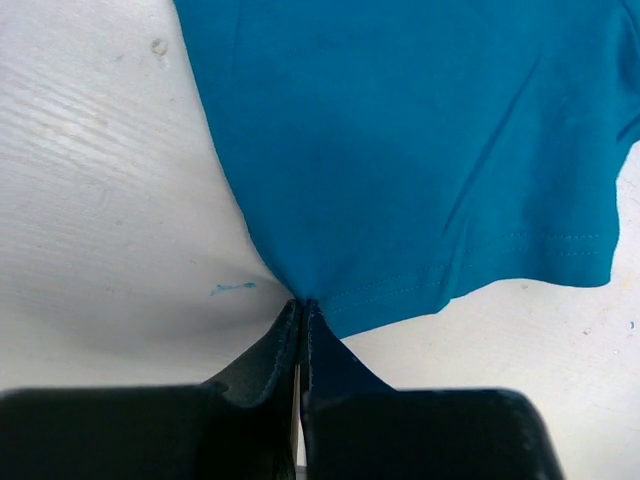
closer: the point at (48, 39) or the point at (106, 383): point at (48, 39)
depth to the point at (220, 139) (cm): 12.0
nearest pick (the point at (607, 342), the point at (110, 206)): point at (110, 206)
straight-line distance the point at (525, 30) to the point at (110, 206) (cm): 14.8
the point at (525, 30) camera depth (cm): 13.1
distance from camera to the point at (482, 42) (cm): 12.8
